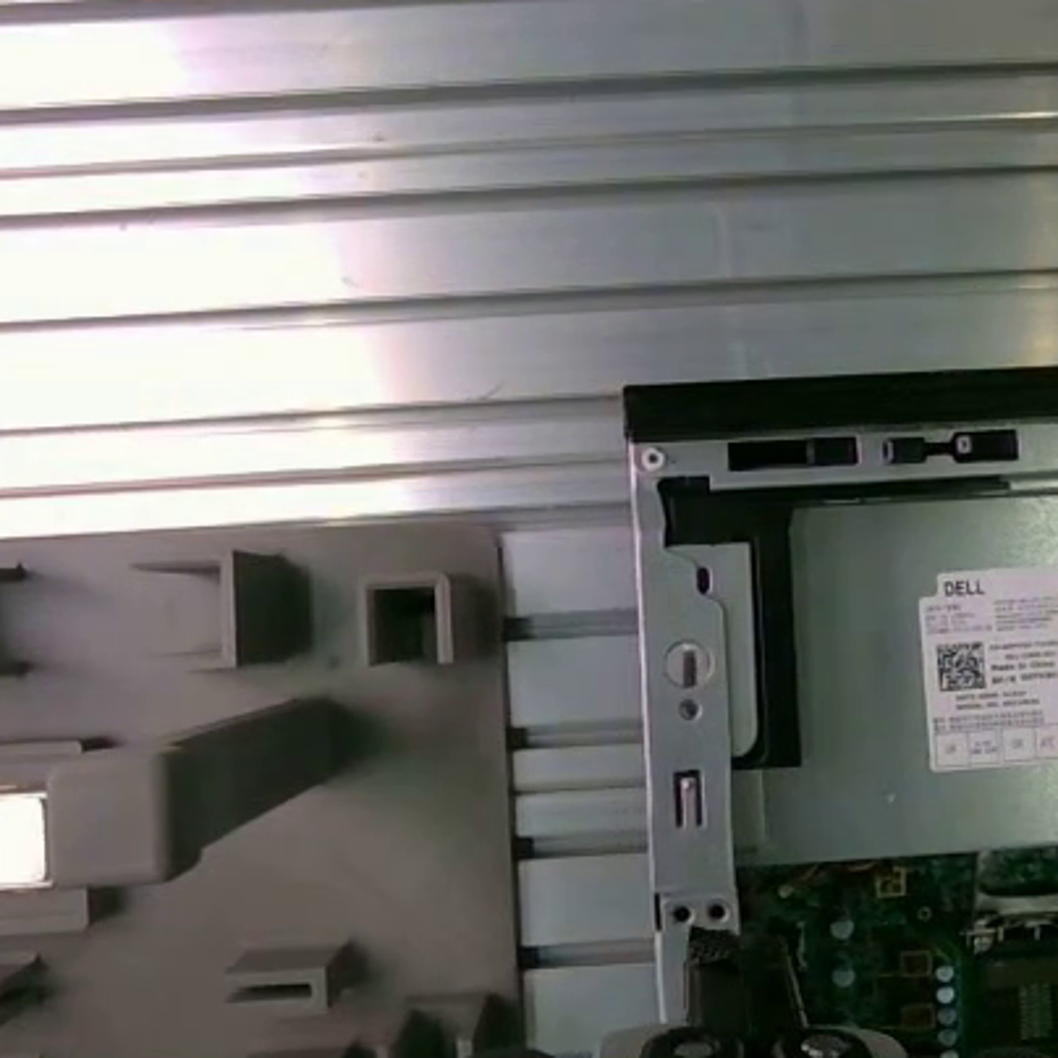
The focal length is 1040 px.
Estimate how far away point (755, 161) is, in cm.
38.8
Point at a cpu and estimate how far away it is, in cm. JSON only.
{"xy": [11, 841], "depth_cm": 35.3}
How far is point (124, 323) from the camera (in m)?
0.381
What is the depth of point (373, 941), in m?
0.368
